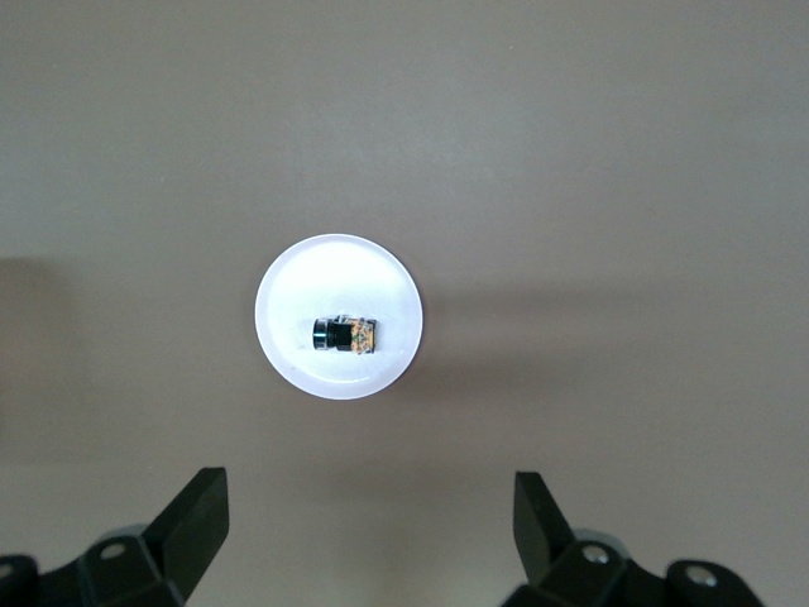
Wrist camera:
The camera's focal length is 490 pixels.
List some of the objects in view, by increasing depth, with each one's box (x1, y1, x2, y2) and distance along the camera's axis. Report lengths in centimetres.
1. small black-capped bottle: [312, 315, 377, 354]; 52.1 cm
2. white round plate: [255, 234, 423, 400]; 53.7 cm

